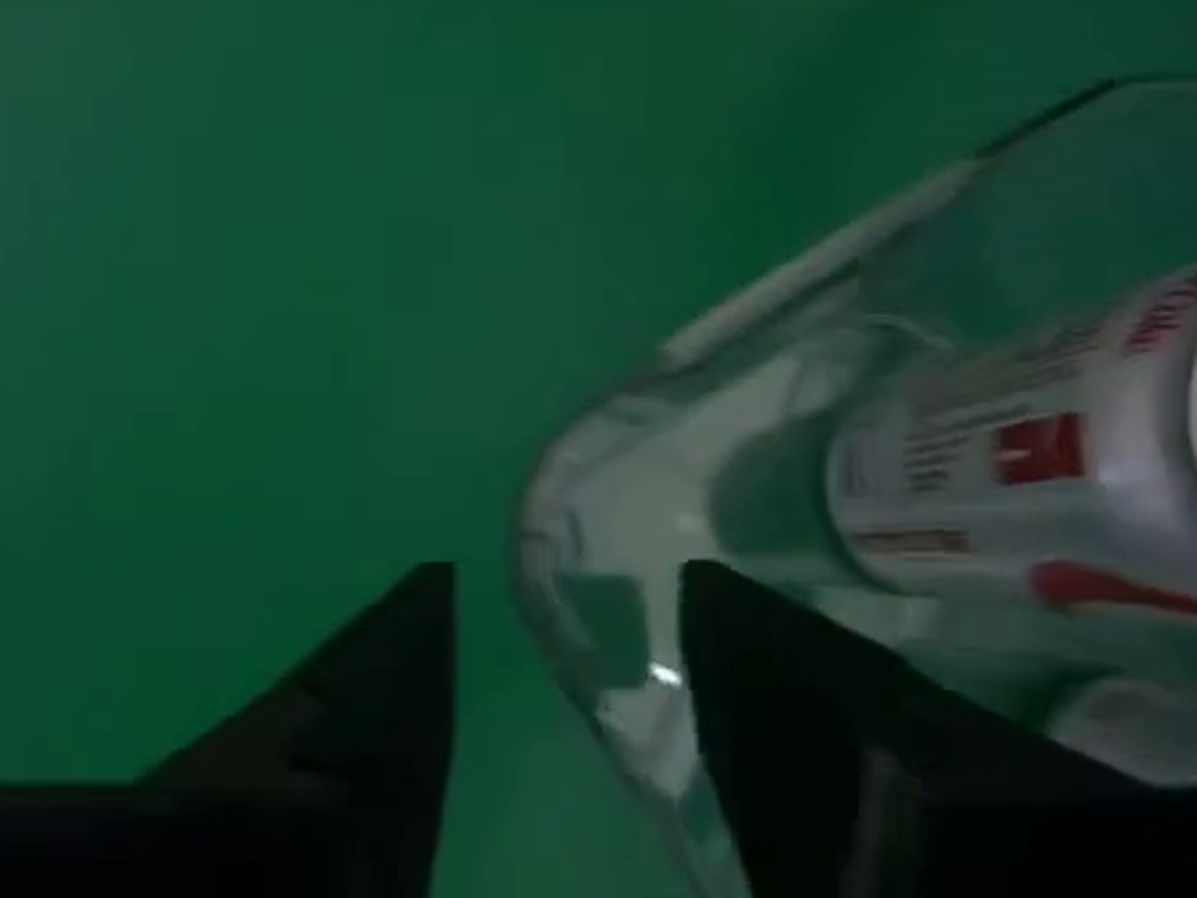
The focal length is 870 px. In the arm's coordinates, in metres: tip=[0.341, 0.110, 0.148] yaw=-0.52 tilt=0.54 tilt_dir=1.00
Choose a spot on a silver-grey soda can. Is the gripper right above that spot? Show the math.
Silver-grey soda can: at (1081, 470)
Going straight down, the gripper lands at: (503, 615)
Offset right in the image: about 0.090 m
Offset up in the image: about 0.023 m
Image right, in the arm's axes = (cos(yaw), sin(yaw)) = (cos(-0.52), sin(-0.52)) = (0.868, -0.497)
Image up, in the arm's axes = (-sin(yaw), cos(yaw)) = (0.497, 0.868)
Move = offset right * image right + offset up * image up = 0.090 * (0.868, -0.497) + 0.023 * (0.497, 0.868) = (0.090, -0.025) m
Target = tip + move = (0.341, 0.110) + (0.090, -0.025) = (0.431, 0.085) m
Distance to move = sqrt(0.090^2 + (-0.025)^2) = 0.093 m
Lined up (within 0.02 m)? 0.093 >= 0.02, so no
